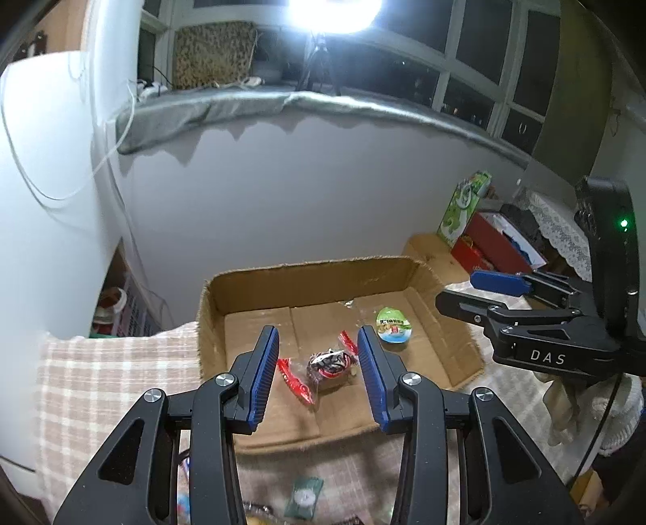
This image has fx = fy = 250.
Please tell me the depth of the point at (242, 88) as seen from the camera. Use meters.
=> The camera is 0.601 meters from the point at (242, 88).
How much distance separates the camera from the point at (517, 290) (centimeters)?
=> About 16.1 centimeters from the camera.
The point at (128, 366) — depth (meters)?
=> Its depth is about 0.198 meters.
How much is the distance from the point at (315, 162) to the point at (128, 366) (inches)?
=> Around 22.4 inches, point to point.
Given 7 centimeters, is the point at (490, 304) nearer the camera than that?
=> no
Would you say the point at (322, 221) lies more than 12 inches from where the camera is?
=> yes
